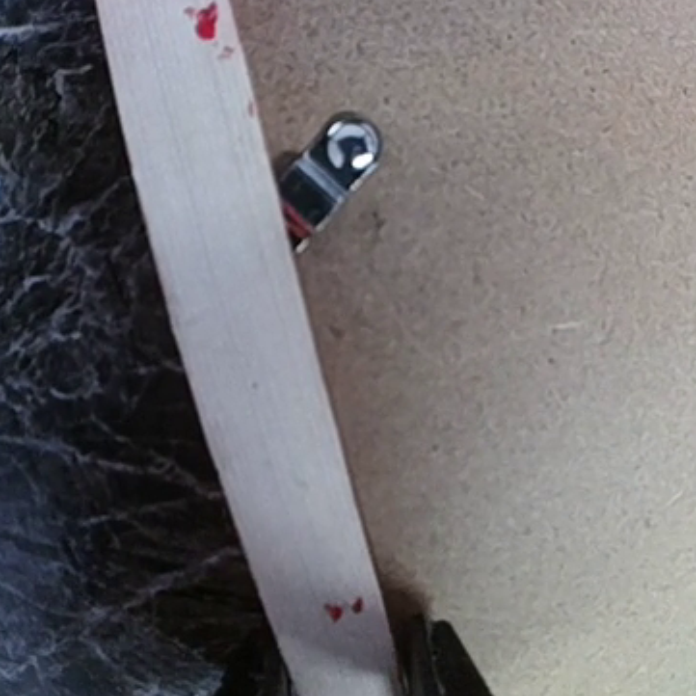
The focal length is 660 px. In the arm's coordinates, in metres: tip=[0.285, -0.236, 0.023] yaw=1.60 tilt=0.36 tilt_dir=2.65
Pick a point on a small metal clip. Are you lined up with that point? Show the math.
Small metal clip: at (338, 162)
Where the gripper would land: (351, 652)
Error right in the image ≈ 0.000 m
Error up in the image ≈ 0.072 m
Image right, in the arm's axes = (cos(yaw), sin(yaw)) = (cos(1.60), sin(1.60)) = (-0.029, 1.000)
Image up, in the arm's axes = (-sin(yaw), cos(yaw)) = (-1.000, -0.029)
Move = error right * image right + error up * image up = 0.000 * (-0.029, 1.000) + 0.072 * (-1.000, -0.029) = (-0.072, -0.002) m
Goal = tip + move = (0.285, -0.236) + (-0.072, -0.002) = (0.213, -0.238) m
Distance to move = sqrt((-0.072)^2 + (-0.002)^2) = 0.072 m
Lined up (within 0.02 m)? 0.072 >= 0.02, so no
